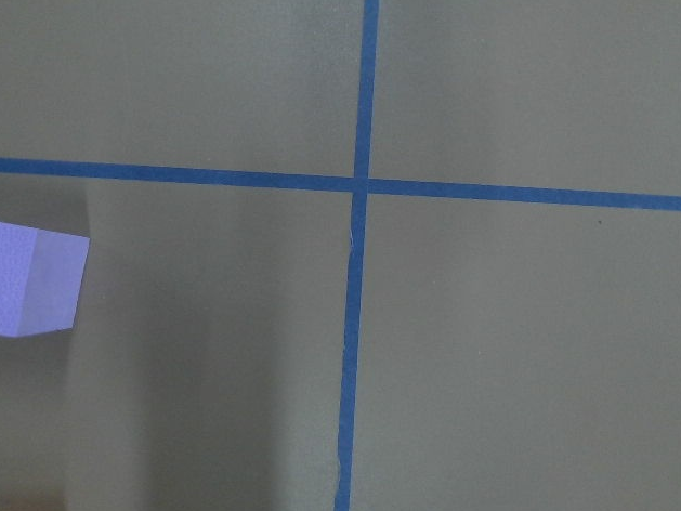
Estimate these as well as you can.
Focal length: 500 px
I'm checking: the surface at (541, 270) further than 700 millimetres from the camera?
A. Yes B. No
B. No
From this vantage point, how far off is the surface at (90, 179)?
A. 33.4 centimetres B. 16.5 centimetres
A. 33.4 centimetres
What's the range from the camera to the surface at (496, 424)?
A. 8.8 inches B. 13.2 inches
B. 13.2 inches
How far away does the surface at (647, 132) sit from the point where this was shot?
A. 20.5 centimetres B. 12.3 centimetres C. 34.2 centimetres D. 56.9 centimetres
C. 34.2 centimetres
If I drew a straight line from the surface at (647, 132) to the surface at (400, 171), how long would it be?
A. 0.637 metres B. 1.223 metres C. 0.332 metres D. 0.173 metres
D. 0.173 metres
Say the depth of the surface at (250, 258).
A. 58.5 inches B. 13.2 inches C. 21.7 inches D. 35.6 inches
B. 13.2 inches
